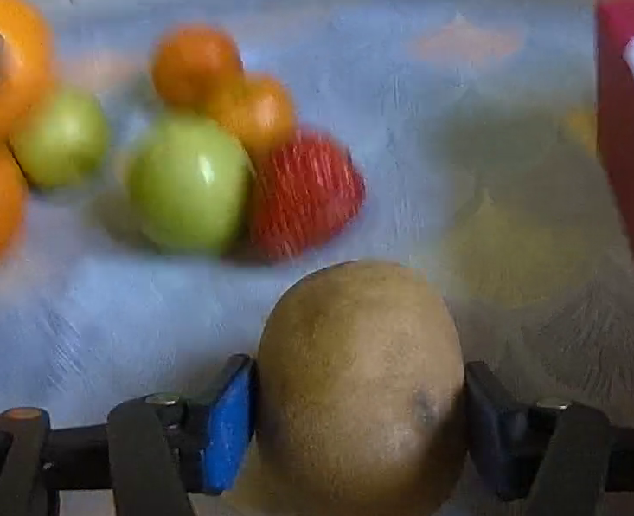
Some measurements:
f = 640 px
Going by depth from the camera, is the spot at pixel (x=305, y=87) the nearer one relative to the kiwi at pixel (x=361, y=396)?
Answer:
no
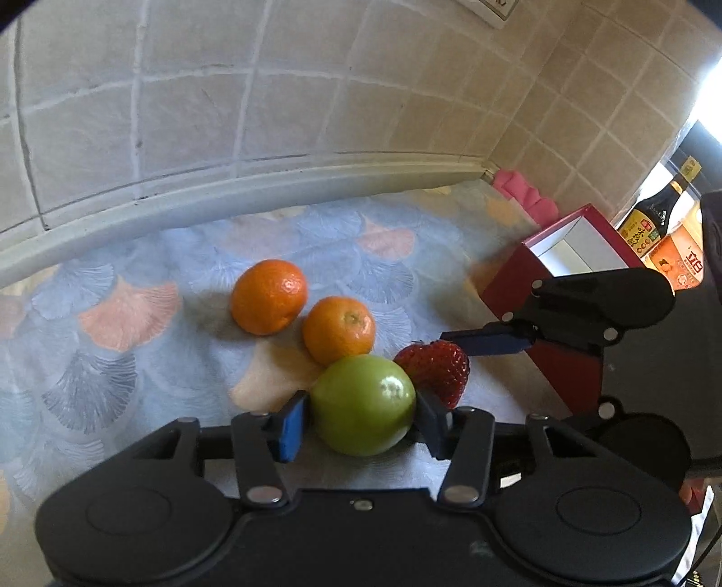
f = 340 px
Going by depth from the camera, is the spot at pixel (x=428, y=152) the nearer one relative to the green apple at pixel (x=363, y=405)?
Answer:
no
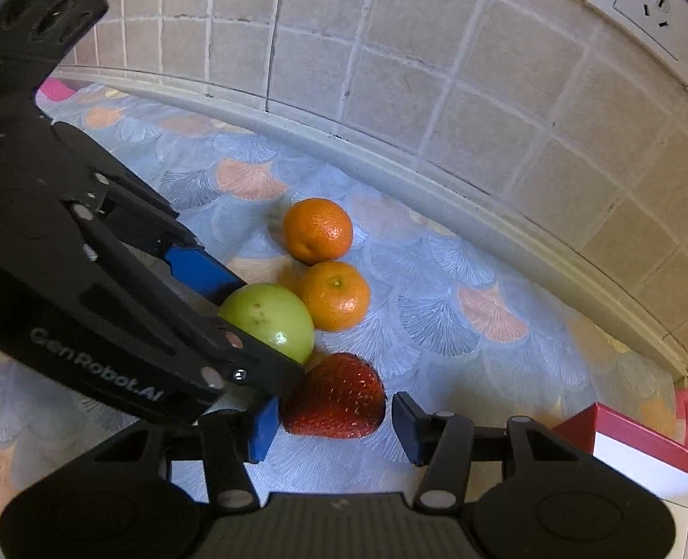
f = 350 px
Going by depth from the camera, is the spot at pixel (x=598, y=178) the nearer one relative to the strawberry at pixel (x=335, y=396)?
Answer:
no
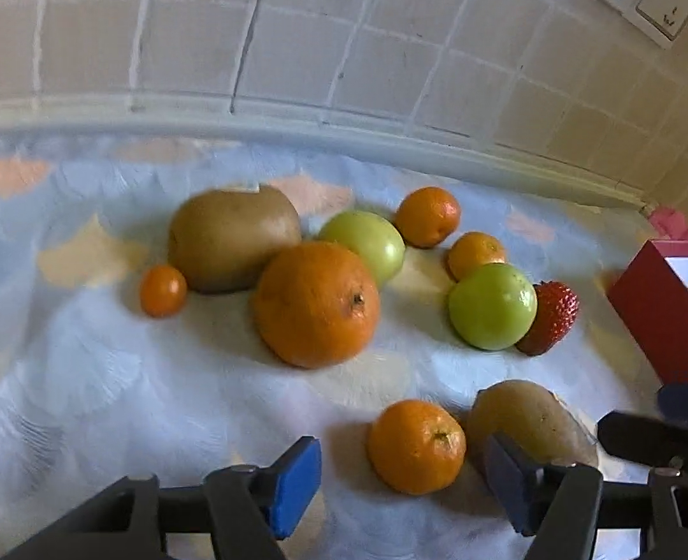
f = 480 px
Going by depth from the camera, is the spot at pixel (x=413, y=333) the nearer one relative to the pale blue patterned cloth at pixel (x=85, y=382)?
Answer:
no
